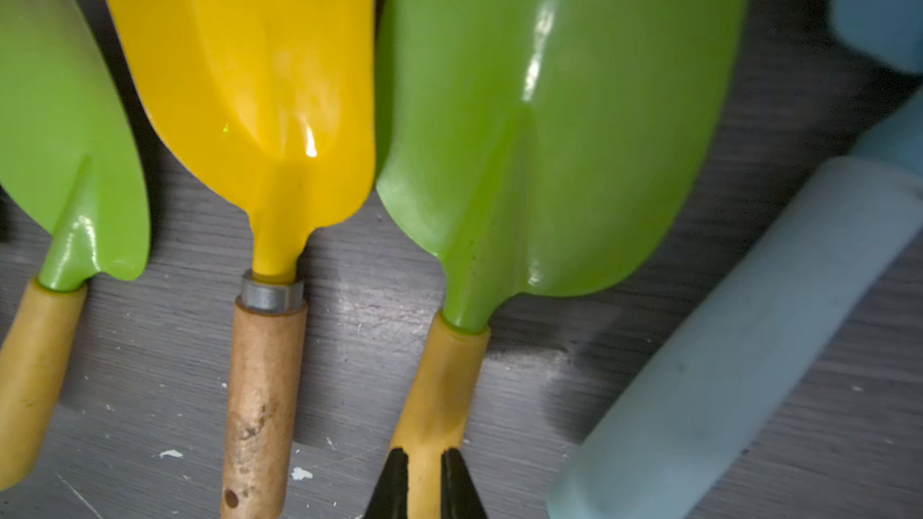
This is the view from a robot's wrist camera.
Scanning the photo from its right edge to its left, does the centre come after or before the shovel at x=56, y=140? before
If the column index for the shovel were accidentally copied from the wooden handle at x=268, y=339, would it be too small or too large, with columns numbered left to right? too large
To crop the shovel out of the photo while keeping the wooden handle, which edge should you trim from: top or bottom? top
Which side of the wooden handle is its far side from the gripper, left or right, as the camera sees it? left
